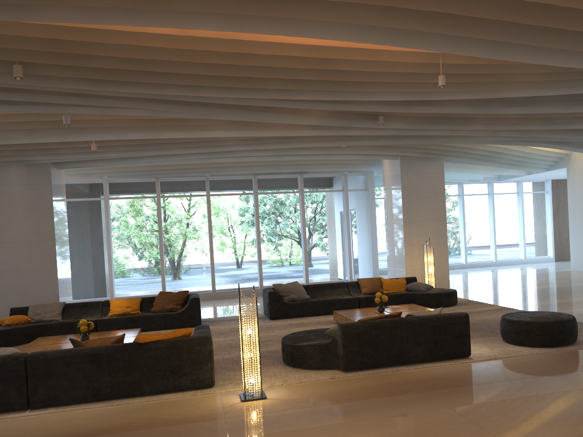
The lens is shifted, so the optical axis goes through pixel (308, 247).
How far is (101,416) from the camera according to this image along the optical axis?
4888 mm

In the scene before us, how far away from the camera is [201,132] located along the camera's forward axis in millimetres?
8958

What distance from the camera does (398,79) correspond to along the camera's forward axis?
6860 millimetres

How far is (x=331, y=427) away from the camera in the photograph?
14.1ft

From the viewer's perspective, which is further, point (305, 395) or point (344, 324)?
point (344, 324)

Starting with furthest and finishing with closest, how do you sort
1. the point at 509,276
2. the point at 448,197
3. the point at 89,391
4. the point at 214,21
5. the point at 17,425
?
the point at 448,197 → the point at 509,276 → the point at 89,391 → the point at 17,425 → the point at 214,21

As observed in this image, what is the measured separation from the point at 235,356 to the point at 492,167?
13.7 metres

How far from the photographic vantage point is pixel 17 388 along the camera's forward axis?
512cm

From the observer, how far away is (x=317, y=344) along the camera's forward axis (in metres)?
6.08

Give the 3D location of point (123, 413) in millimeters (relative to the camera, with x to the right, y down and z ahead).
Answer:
(-1816, 1627, 4952)

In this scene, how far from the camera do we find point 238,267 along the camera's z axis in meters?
14.9

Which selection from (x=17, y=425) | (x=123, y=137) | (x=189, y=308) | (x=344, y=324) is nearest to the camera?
(x=17, y=425)

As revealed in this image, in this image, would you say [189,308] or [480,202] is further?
[480,202]

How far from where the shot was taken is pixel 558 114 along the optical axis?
9.69m

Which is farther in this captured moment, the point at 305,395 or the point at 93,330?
the point at 93,330

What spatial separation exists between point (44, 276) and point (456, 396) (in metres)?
9.70

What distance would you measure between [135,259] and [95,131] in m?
6.21

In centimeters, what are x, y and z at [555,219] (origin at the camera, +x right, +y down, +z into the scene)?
(1049, -120, 2149)

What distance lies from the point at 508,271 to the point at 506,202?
414cm

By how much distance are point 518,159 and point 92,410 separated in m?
14.5

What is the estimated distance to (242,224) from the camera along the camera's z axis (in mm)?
14863

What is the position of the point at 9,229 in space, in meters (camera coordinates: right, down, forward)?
(-6.56, -0.40, 11.06)

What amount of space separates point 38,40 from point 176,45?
1.40 metres
